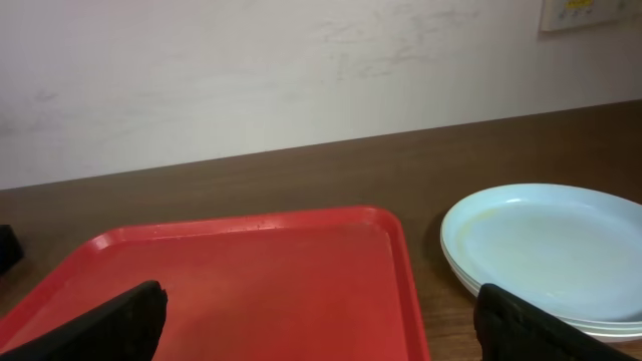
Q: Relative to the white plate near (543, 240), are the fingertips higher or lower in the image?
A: Lower
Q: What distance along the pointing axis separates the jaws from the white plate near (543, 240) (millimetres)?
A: Around 194 mm
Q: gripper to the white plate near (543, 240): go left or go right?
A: Right
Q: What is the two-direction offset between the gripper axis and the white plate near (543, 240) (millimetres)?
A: Right 220 mm, then down 115 mm
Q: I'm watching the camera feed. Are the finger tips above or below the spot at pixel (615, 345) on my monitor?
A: Above
